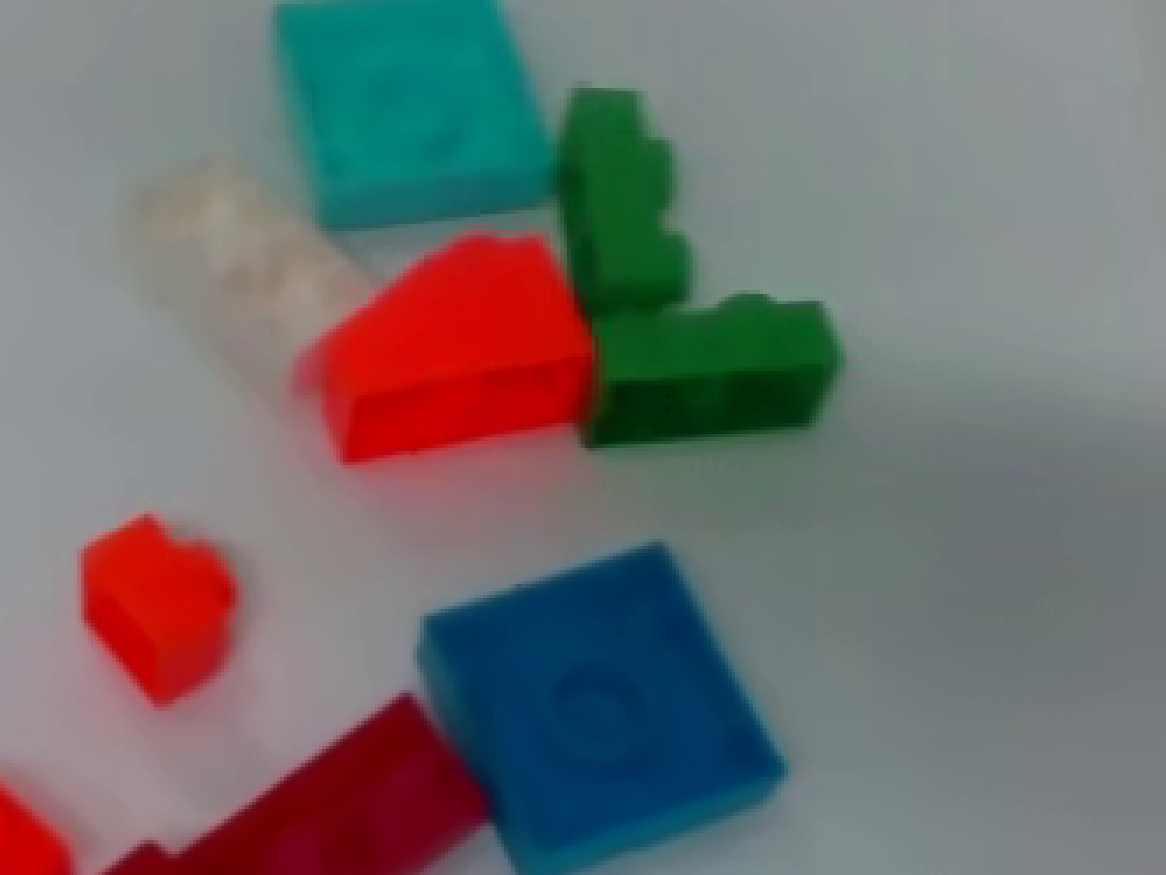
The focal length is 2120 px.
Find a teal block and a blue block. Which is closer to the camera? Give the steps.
Teal block: at (411, 99), depth ~ 28.1 cm
Blue block: at (600, 705), depth ~ 23.9 cm
Depths: 23.9 < 28.1
Closer: blue block
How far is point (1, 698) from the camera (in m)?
0.24
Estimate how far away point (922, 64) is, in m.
0.31
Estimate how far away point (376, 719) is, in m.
0.23
